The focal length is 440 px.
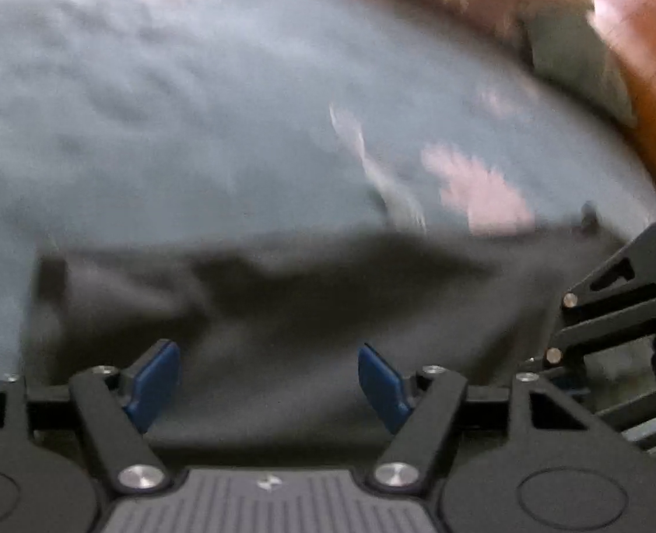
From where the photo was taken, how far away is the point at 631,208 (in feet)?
2.197

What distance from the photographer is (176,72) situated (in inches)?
12.07

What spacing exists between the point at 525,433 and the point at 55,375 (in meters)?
0.170

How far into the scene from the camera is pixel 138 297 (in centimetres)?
18.8

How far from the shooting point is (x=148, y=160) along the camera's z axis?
0.242 meters

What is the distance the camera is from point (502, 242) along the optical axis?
33.2cm

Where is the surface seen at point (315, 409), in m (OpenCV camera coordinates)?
(-0.005, 0.066, 0.195)

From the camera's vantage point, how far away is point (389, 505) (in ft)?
0.186

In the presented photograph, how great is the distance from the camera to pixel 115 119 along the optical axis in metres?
0.251

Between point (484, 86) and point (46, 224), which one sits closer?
point (46, 224)

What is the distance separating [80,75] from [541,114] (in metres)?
0.752

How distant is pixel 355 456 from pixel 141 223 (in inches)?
6.32

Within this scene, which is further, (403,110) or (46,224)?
(403,110)

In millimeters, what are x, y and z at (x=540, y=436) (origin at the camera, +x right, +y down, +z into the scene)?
(41, 32, 71)

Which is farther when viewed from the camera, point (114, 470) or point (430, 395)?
point (430, 395)

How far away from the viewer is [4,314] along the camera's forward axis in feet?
0.514

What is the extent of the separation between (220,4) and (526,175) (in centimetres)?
41.8
